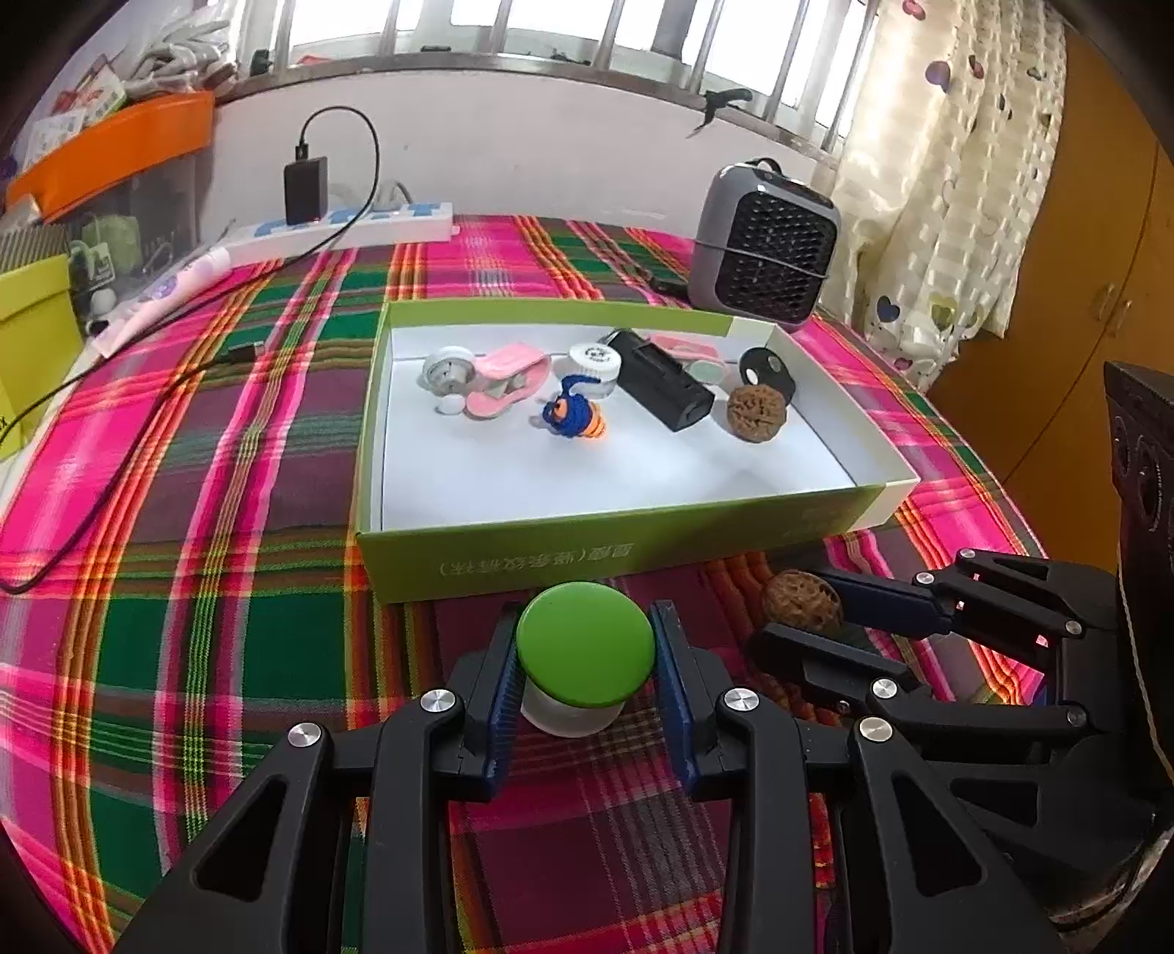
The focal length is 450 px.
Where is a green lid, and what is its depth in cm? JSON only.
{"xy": [585, 641], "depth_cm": 10.0}
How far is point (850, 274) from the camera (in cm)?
61.8
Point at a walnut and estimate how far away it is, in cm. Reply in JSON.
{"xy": [756, 409], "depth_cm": 21.0}
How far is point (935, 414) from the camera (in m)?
0.341
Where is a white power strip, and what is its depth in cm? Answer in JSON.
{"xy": [422, 220], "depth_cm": 33.7}
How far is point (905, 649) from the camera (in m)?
0.155
